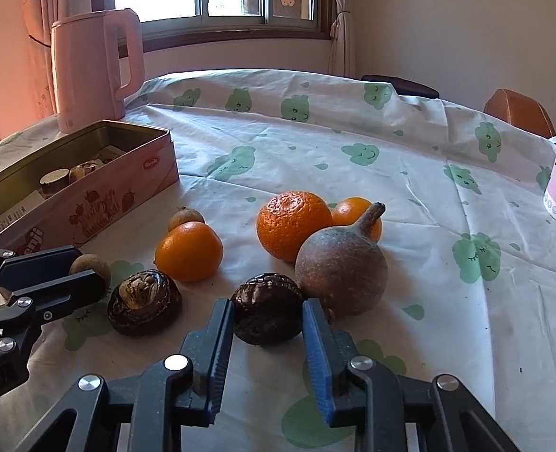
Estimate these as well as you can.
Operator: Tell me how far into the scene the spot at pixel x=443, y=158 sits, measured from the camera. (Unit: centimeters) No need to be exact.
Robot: Around 33 centimeters.
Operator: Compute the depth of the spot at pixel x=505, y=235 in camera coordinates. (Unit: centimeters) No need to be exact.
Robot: Roughly 21 centimeters from the viewpoint.
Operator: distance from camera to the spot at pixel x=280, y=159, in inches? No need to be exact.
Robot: Estimated at 12 inches.
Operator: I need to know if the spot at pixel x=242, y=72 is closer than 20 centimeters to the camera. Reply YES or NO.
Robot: NO.
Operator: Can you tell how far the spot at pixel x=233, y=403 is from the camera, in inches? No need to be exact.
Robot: Close to 4 inches.
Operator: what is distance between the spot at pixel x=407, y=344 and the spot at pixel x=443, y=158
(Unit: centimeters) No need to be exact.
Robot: About 29 centimeters.
